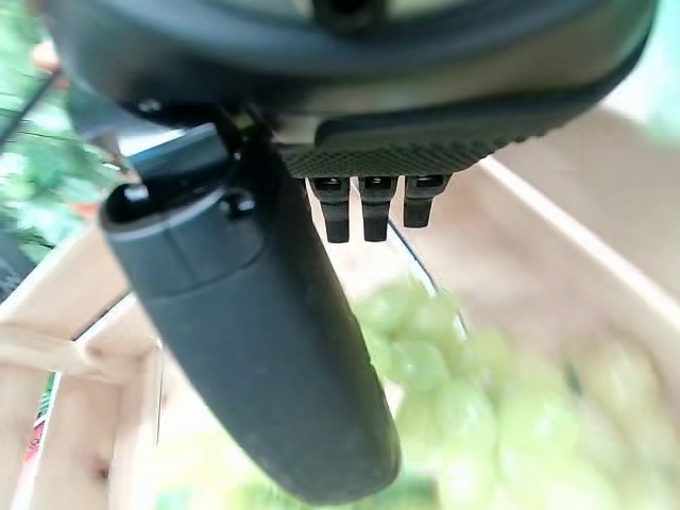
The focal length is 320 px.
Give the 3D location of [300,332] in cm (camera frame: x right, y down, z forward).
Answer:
(-0.7, 1.3, 6.2)

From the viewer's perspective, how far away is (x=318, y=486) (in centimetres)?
8.5

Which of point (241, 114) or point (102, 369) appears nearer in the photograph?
point (241, 114)

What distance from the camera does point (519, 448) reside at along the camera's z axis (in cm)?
13.9

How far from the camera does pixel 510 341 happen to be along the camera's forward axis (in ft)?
0.635

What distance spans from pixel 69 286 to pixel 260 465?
0.262m

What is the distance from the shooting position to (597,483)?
0.406ft

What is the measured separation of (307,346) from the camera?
6.4 cm

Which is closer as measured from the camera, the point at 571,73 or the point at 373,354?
the point at 571,73

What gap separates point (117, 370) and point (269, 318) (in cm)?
34.8

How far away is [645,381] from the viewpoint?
141 mm

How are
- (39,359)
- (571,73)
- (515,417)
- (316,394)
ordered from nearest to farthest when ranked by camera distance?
1. (571,73)
2. (316,394)
3. (515,417)
4. (39,359)

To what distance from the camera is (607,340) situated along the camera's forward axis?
0.173m

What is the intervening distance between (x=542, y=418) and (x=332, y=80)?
162mm

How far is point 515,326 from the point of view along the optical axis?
0.199 metres

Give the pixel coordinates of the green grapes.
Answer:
[425, 367]

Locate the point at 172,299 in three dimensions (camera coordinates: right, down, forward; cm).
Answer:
(-2.7, 0.6, 5.3)

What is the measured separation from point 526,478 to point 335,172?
148 mm
